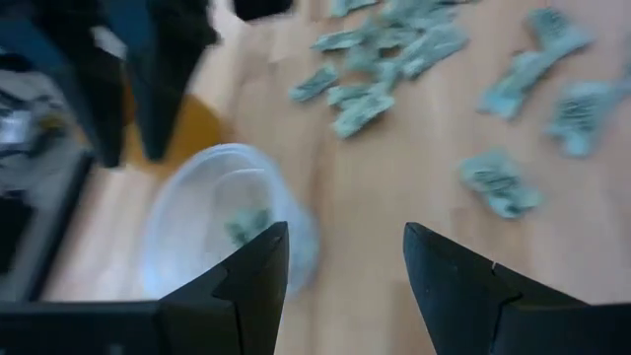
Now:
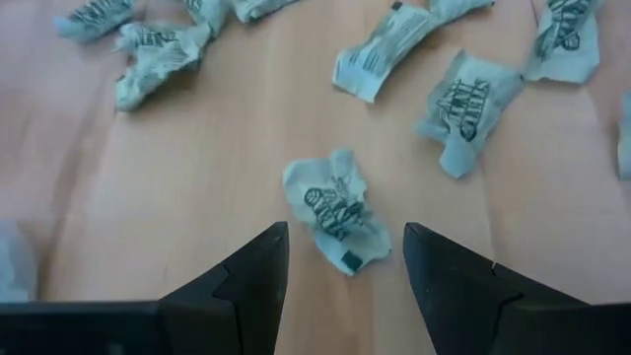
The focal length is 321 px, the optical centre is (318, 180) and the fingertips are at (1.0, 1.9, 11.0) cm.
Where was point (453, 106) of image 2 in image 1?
[568, 113]
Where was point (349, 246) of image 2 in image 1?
[509, 202]
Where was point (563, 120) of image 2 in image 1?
out of view
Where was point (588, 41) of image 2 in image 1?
out of view
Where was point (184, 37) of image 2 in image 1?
[375, 91]
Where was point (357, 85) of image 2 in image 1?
[501, 108]
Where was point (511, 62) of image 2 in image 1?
[608, 81]
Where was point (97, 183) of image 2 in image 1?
[333, 185]
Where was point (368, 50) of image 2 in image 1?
[504, 85]
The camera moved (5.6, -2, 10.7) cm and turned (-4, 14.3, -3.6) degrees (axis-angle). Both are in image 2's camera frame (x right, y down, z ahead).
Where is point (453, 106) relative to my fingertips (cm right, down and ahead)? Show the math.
Same point in image 1: (568, 113)
Lens distortion: small, but the shift is too small to rely on once the turn is undone
Depth by eye ~ 12.9 cm
Right of the camera = (x - centre x) * depth / focal length = (453 - 318) * 12.9 / 321 = 5.4 cm
Down from the camera = (y - centre y) * depth / focal length = (106 - 180) * 12.9 / 321 = -3.0 cm
Offset = (right, down, depth) - fingertips = (5.4, -3.0, 12.9) - (1.0, 1.9, 11.0) = (4.4, -4.9, 1.9) cm
If I closed now, would that point be between the fingertips? no
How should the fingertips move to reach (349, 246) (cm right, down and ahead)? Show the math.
Same point in image 1: (509, 202)
Lens distortion: small
Corrected for the turn = (509, 202) rotated by (4, -14.3, 3.6) degrees = (412, 187)
Parallax in x = 412 - 349 = 63 px
Pixels from centre = 412 - 318 = 94 px
Depth = (focal length * move right - pixels from centre * move ahead) / parallax = (321 * 5.6 - 94 * 10.7) / 63 = (1797.6 - 1005.8) / 63 = 791.8 / 63 = 12.6 cm
Right of the camera = (x - centre x) * depth / focal length = (349 - 318) * 12.6 / 321 = 1.2 cm
Down from the camera = (y - centre y) * depth / focal length = (246 - 180) * 12.6 / 321 = 2.6 cm
Offset = (right, down, depth) - fingertips = (1.2, 2.6, 12.6) - (1.0, 1.9, 11.0) = (0.2, 0.7, 1.6) cm
If I closed now, would that point be between the fingertips? maybe
